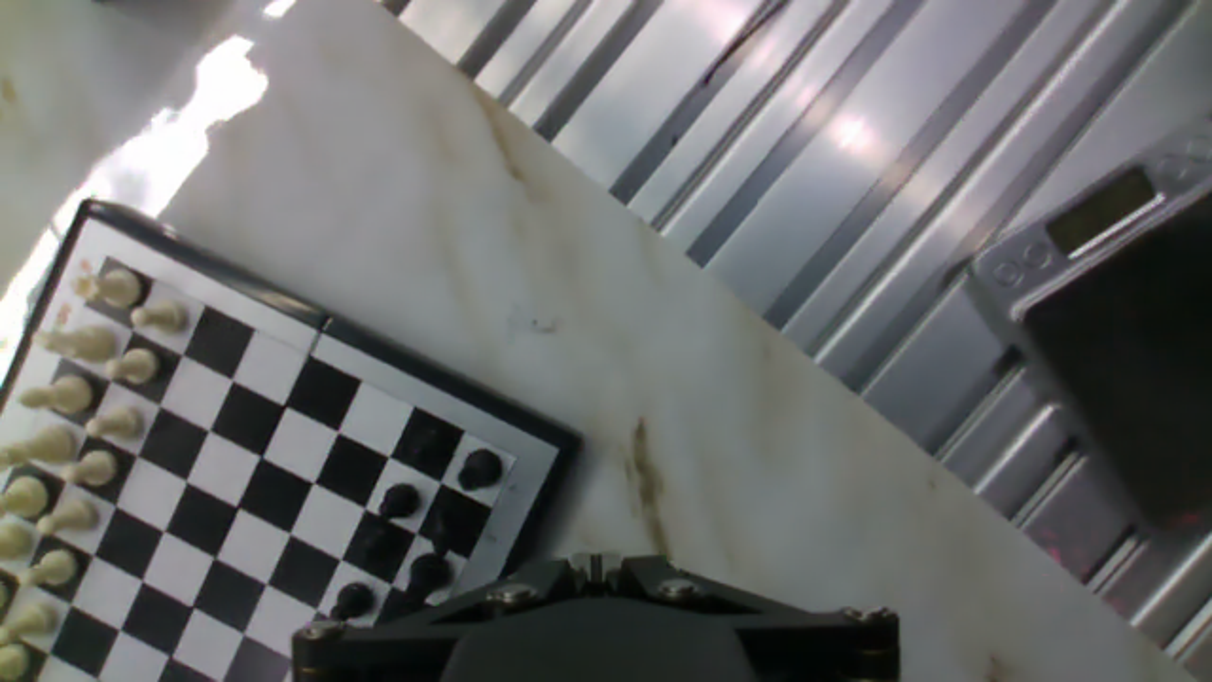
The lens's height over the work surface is 345mm.
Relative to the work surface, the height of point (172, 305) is 15mm.
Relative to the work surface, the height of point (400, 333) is 0mm.
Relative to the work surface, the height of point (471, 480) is 19mm.
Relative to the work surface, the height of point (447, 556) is 15mm.
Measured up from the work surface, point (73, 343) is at 27mm.
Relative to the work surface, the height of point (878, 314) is 0mm.
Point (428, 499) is 15mm above the work surface.
